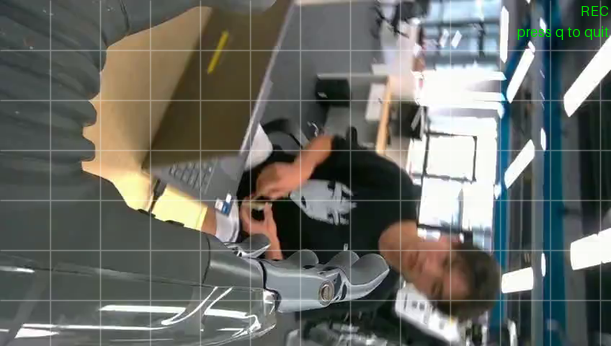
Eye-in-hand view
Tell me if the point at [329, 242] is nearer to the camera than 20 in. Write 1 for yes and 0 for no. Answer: 0
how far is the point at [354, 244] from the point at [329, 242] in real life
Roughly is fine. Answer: My estimate is 3 in.
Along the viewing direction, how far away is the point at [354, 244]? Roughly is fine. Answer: I'd estimate 33 in.
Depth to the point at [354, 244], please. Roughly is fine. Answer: I'd say 33 in.
